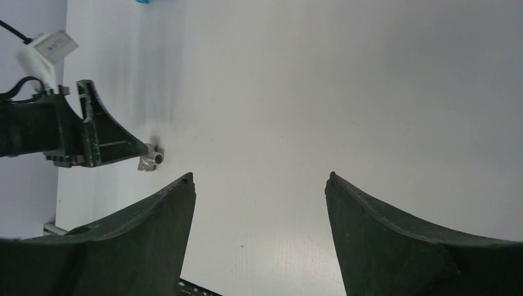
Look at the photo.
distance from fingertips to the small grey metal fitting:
322 millimetres
